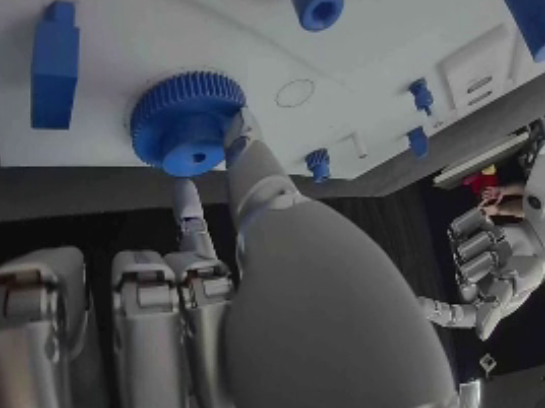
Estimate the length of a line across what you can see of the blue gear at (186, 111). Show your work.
Actual size ≈ 4.3 cm
Endpoints: (163, 169), (203, 72)
Size in pixels = sqrt((203 - 163)^2 + (169 - 72)^2) = 105 px
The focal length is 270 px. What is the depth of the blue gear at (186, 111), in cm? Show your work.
Distance from the camera = focal length * actual size / size in pixels = 270 * 4.3 / 105 = 11.1 cm
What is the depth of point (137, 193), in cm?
20.6
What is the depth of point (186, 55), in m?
0.097
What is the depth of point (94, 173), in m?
0.156
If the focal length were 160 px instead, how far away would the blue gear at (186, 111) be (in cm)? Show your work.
Distance from the camera = focal length * actual size / size in pixels = 160 * 4.3 / 105 = 6.6 cm
